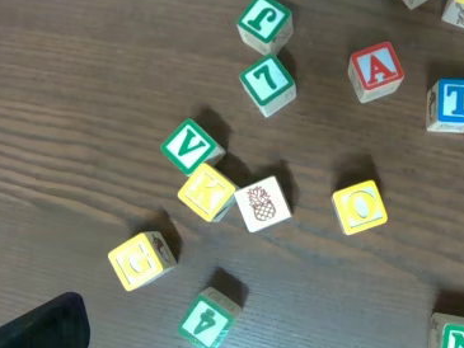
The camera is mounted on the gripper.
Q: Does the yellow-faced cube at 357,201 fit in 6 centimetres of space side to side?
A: Yes
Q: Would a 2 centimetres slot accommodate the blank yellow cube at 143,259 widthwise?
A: No
